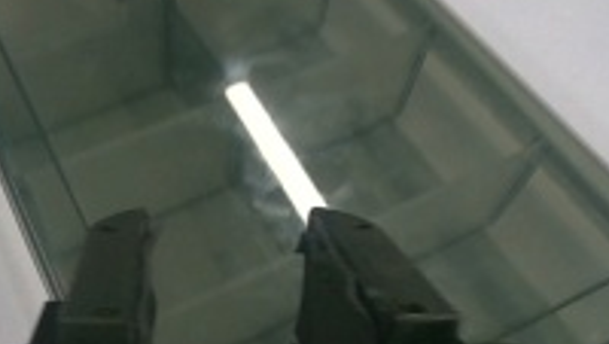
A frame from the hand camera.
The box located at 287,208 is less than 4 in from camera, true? No.
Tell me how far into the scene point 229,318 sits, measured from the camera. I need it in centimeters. It's about 16.2 cm away.
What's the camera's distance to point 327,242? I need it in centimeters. The depth is 9.7 cm.
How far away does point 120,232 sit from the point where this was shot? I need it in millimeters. Roughly 95 mm.
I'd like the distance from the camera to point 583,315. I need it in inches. It's about 6.3 in away.
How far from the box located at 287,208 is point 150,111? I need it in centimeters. About 6.0 cm apart.
